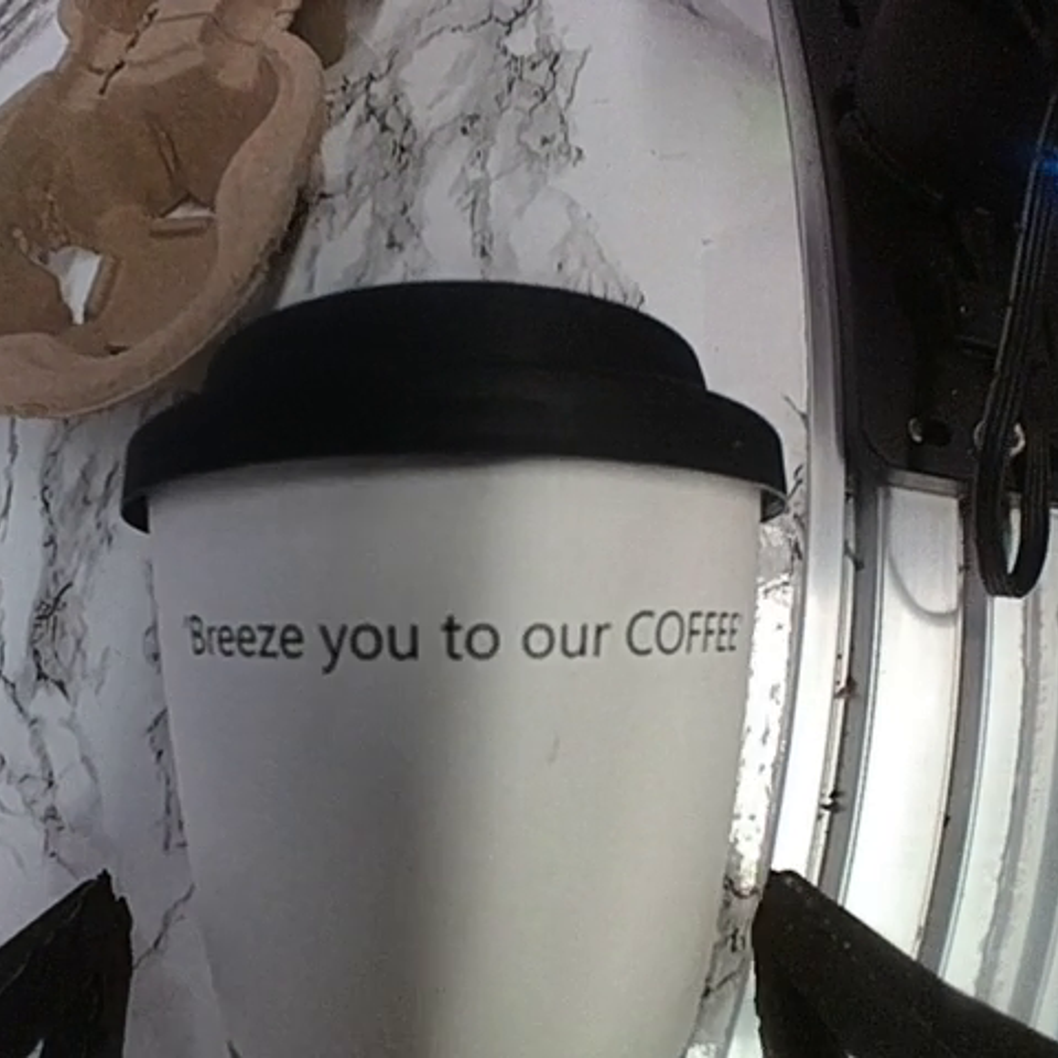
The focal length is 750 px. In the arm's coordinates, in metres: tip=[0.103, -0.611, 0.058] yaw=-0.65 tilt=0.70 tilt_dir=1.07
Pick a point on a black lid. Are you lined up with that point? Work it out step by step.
Black lid: at (415, 369)
Spot straight below the gripper: (439, 931)
Gap right in the image ≈ 0.004 m
Gap up in the image ≈ 0.059 m
Image right, in the arm's axes = (cos(yaw), sin(yaw)) = (cos(-0.65), sin(-0.65)) = (0.796, -0.605)
Image up, in the arm's axes = (-sin(yaw), cos(yaw)) = (0.605, 0.796)
Move = gap right × image right + gap up × image up = 0.004 × (0.796, -0.605) + 0.059 × (0.605, 0.796) = (0.039, 0.045) m
New position = tip + move = (0.103, -0.611) + (0.039, 0.045) = (0.142, -0.566) m
Length of the move = √(0.039² + 0.045²) = 0.060 m
Lined up (within 0.02 m)? 0.060 ≥ 0.02, so no
